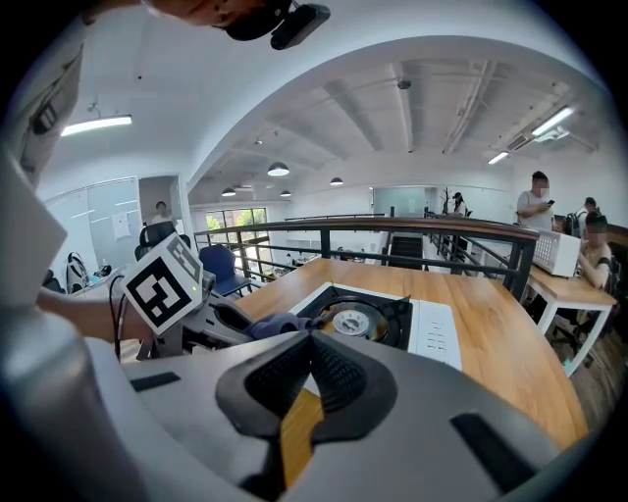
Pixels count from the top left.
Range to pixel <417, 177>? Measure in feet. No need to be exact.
15ft

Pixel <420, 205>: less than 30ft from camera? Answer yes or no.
yes

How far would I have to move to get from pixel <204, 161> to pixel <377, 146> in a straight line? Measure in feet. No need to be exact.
18ft

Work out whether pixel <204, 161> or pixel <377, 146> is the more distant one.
pixel <377, 146>

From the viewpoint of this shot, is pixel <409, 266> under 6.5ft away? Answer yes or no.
no

